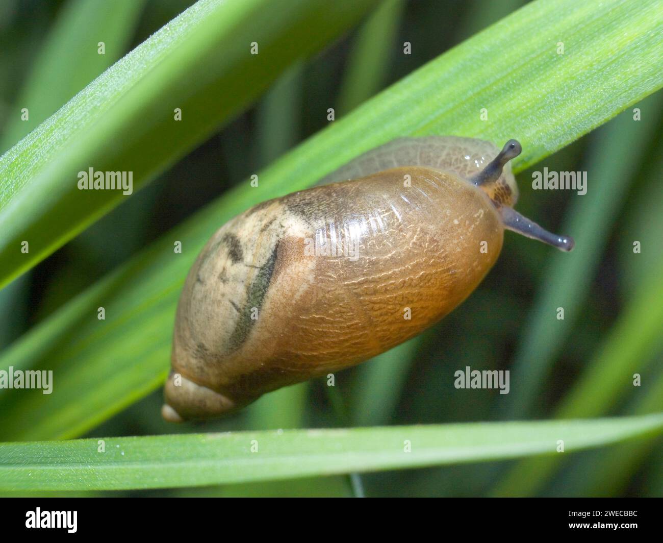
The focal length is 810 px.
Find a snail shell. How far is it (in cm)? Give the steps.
Position in the image: (340, 276)
Edges: (165, 386), (516, 153)
Size in the image = √((516 - 165)² + (386 - 153)²) = 421 px
True size ≈ 1.7 cm
Depth = focal length · true size / size in the image = 810 · 1.7 / 421 = 3.3 cm
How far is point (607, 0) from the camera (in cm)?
3.2
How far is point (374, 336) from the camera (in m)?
0.032
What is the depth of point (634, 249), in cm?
4.7
